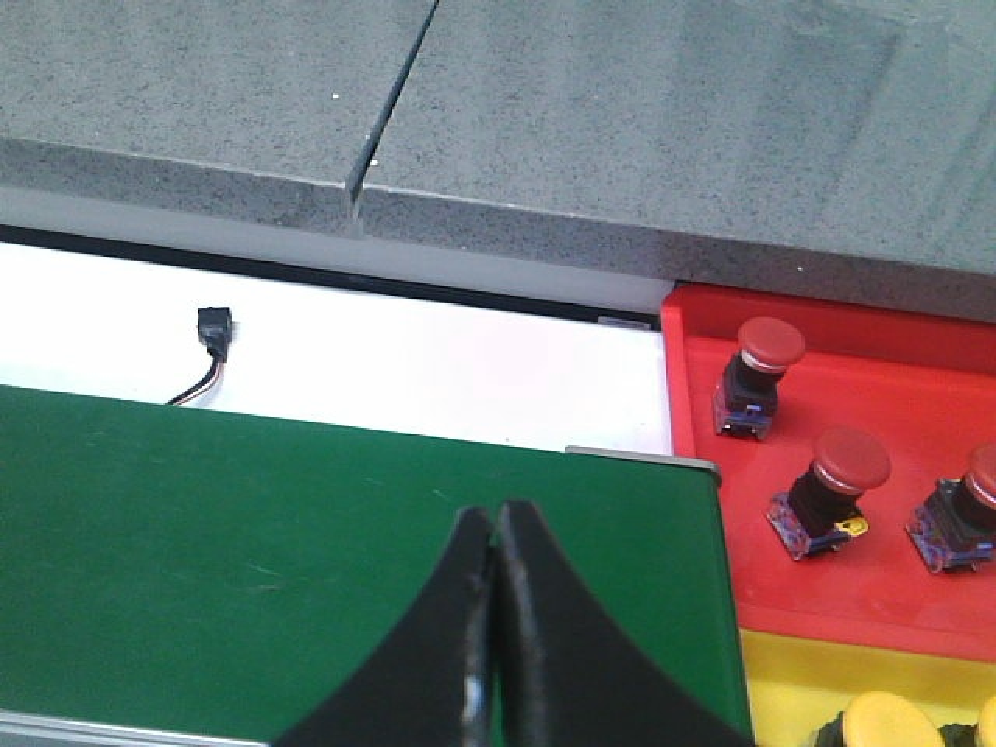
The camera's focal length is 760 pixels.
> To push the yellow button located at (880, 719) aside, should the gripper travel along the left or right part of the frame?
right
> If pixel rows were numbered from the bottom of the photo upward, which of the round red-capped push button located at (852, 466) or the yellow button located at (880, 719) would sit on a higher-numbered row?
the round red-capped push button
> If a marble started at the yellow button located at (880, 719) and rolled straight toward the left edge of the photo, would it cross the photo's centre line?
yes
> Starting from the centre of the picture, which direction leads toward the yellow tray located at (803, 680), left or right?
right
